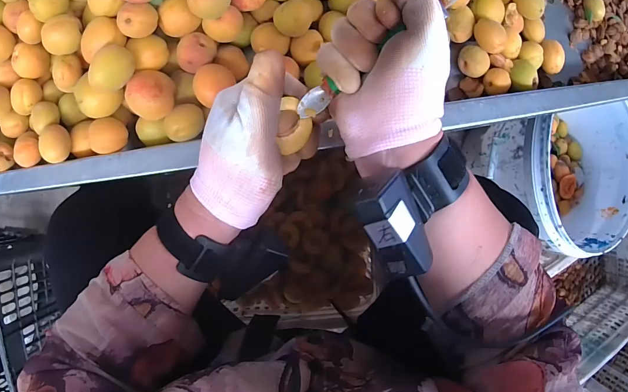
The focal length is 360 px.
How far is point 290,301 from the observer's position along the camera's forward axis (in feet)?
1.822

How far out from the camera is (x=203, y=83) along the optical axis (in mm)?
301

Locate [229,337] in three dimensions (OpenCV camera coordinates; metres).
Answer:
(-0.087, 0.160, 0.374)

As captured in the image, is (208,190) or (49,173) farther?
(49,173)

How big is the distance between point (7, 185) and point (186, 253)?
25.5 cm

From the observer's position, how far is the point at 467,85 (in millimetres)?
369

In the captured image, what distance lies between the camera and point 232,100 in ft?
0.751

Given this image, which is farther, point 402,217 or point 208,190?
point 208,190

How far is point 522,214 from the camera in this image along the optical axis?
13.41 inches

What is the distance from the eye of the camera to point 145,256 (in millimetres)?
245

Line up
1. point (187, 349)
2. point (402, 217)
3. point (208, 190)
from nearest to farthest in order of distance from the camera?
point (402, 217) < point (208, 190) < point (187, 349)

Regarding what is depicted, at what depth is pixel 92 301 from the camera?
239 mm

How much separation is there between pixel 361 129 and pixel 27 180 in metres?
0.346

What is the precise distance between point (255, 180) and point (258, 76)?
0.067 meters

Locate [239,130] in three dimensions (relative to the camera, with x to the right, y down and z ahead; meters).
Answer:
(-0.046, -0.041, 0.219)

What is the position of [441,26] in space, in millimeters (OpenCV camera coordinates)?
(86, -102, 202)

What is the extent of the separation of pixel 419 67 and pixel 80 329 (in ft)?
1.007

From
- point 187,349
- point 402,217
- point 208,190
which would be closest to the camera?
point 402,217

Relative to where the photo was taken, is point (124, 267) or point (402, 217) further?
point (124, 267)

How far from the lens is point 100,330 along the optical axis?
22.8cm

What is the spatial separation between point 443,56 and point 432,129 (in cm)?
5.0

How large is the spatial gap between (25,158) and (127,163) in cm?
12.9

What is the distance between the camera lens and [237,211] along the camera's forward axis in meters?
0.239
